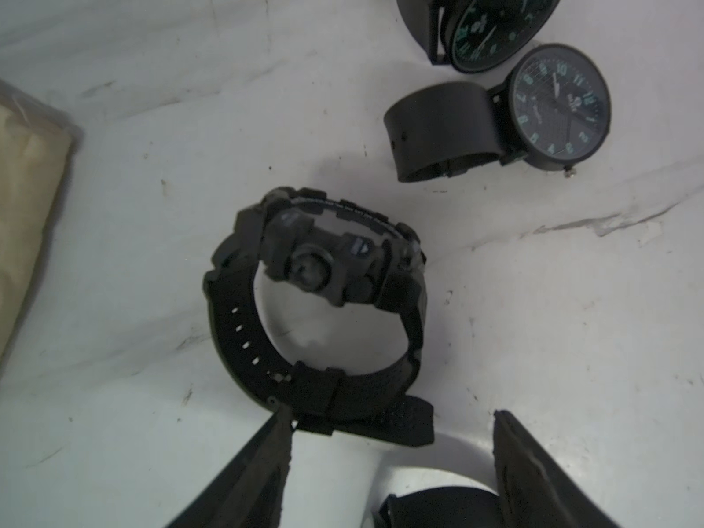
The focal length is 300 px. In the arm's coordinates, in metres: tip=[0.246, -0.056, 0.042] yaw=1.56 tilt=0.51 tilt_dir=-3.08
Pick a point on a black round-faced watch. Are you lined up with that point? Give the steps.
Black round-faced watch: pixel (482, 30)
Spot straight below the gripper: (396, 416)
Error right in the image ≈ 0.030 m
Error up in the image ≈ 0.122 m
Image right, in the arm's axes = (cos(yaw), sin(yaw)) = (cos(1.56), sin(1.56)) = (0.011, 1.000)
Image up, in the arm's axes = (-sin(yaw), cos(yaw)) = (-1.000, 0.011)
Move = error right × image right + error up × image up = 0.030 × (0.011, 1.000) + 0.122 × (-1.000, 0.011) = (-0.122, 0.031) m
New position = tip + move = (0.246, -0.056) + (-0.122, 0.031) = (0.124, -0.025) m
Distance to move = √((-0.122)² + 0.031²) = 0.126 m
Lined up (within 0.02 m)? 0.126 ≥ 0.02, so no
